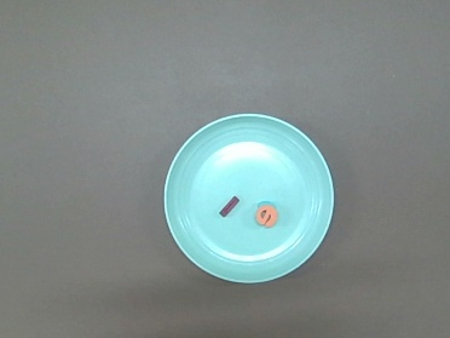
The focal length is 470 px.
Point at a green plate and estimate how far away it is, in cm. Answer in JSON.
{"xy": [257, 160], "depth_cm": 55.8}
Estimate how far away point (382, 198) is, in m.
0.57
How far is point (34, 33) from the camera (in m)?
0.55
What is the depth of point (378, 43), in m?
0.55
